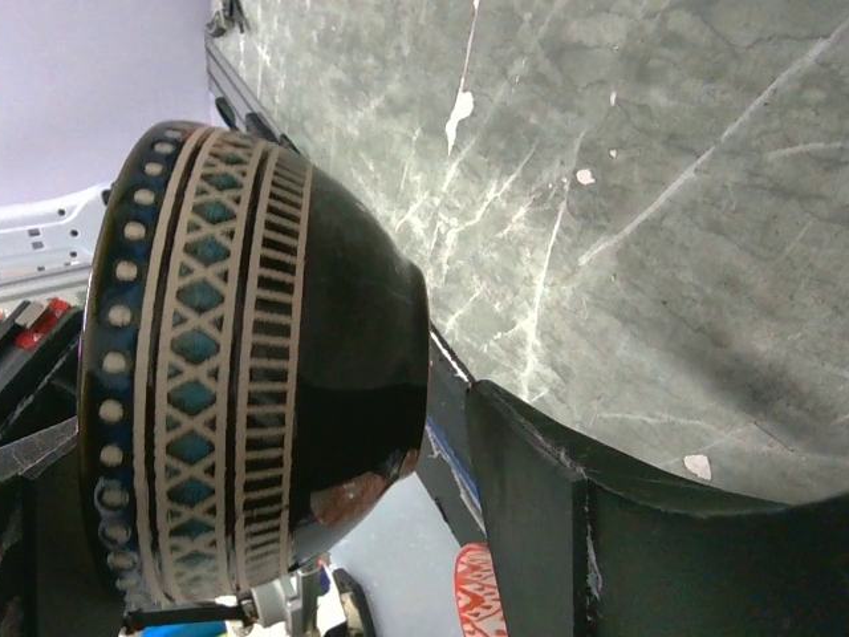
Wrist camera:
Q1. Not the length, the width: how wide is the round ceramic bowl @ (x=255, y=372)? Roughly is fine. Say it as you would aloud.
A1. seven centimetres

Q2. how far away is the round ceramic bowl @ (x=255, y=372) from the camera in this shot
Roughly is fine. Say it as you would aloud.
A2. ten centimetres

